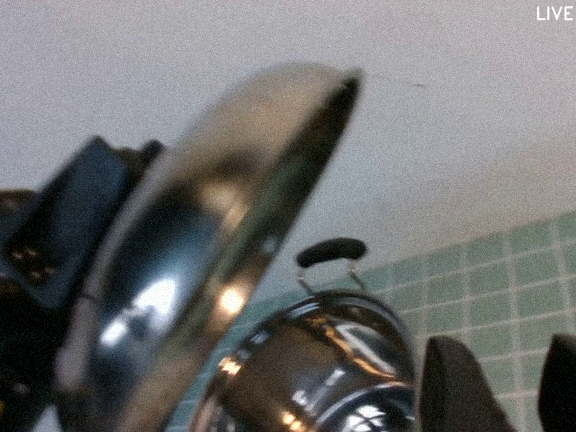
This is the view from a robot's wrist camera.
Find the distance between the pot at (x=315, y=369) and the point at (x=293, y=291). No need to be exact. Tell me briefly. approx 193 millimeters
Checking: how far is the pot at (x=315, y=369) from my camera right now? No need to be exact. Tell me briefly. Maybe 527 millimeters.
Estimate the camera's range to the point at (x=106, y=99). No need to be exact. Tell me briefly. The depth is 596 millimeters.
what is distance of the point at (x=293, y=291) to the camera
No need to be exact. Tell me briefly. It's 712 millimeters away.
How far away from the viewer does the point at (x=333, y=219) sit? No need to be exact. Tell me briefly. I'd say 659 millimeters.
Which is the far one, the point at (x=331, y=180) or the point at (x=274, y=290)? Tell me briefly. The point at (x=274, y=290) lies farther out.
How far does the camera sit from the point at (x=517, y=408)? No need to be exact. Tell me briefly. It's 451 millimeters away.
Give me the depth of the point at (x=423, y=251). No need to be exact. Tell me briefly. Roughly 656 millimeters from the viewpoint.
